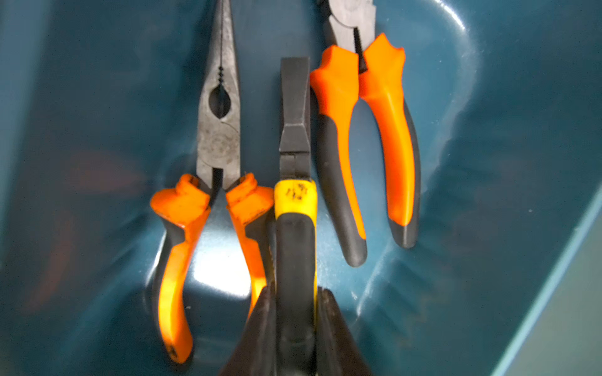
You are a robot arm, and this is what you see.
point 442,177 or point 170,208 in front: Point 170,208.
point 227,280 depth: 0.12 m.
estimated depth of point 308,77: 0.08 m.
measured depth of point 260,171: 0.11 m.
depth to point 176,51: 0.09 m.
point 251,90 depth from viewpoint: 0.10 m.
